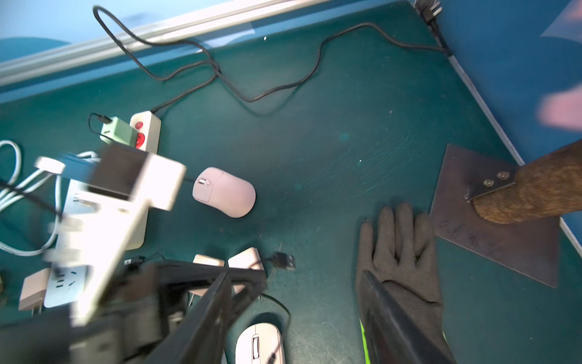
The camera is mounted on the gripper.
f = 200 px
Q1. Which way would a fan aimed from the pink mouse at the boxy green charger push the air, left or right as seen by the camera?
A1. Left.

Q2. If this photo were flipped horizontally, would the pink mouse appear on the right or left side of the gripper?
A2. Right.

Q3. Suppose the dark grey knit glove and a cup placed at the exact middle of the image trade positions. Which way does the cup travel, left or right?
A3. Right.

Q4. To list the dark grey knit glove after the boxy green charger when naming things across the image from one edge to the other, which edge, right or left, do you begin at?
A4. Left.

